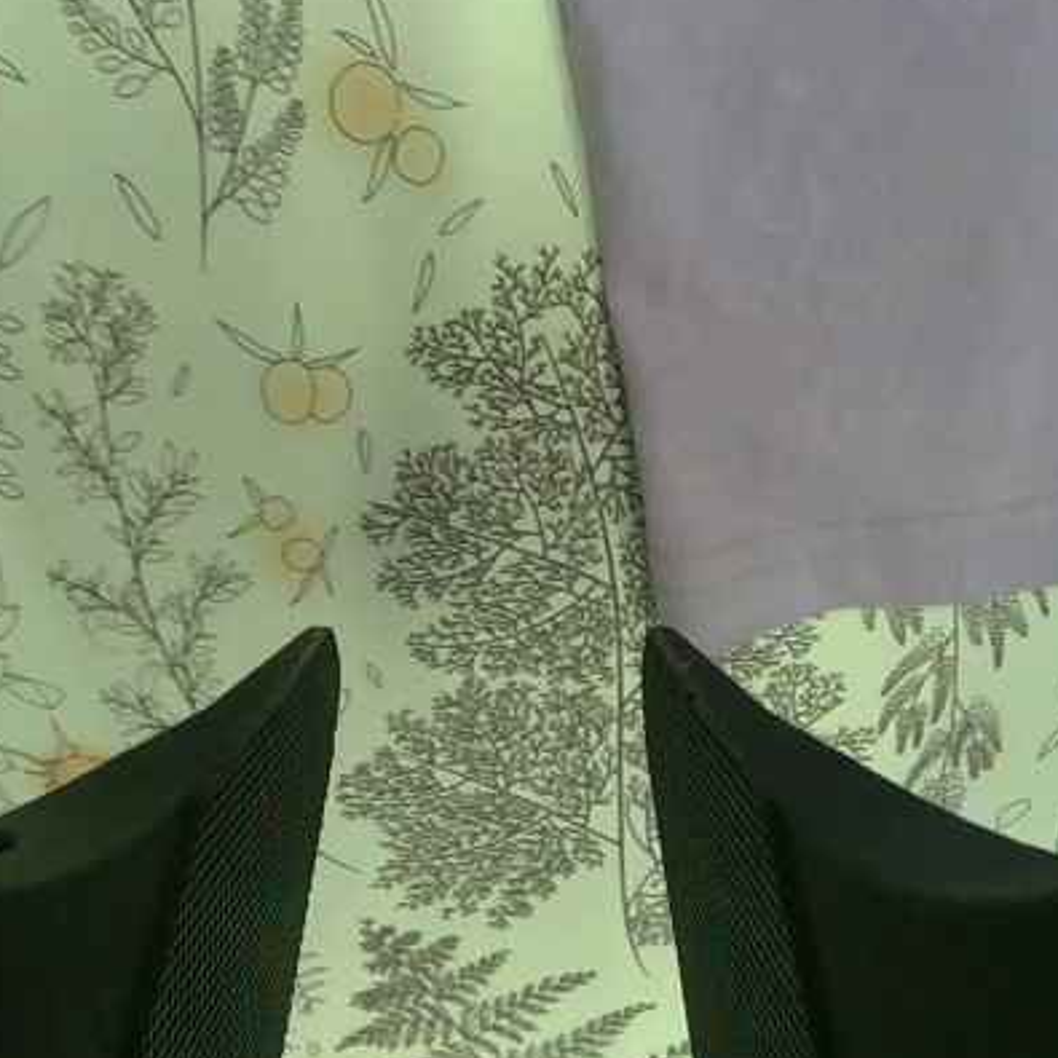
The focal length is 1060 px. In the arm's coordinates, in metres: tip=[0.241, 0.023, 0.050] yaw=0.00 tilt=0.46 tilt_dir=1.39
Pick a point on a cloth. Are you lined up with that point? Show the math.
Cloth: pixel (968, 140)
Where the gripper would land: (468, 518)
Gap right in the picture ~ 0.080 m
Gap up in the picture ~ 0.064 m
Picture right, in the arm's axes = (cos(yaw), sin(yaw)) = (cos(0.00), sin(0.00)) = (1.000, 0.000)
Picture up, in the arm's axes = (-sin(yaw), cos(yaw)) = (0.000, 1.000)
Move = gap right * picture right + gap up * picture up = 0.080 * (1.000, 0.000) + 0.064 * (0.000, 1.000) = (0.080, 0.064) m
Target = tip + move = (0.241, 0.023) + (0.080, 0.064) = (0.321, 0.087) m
Distance to move = sqrt(0.080**2 + 0.064**2) = 0.102 m
Lined up (within 0.02 m)? 0.102 >= 0.02, so no
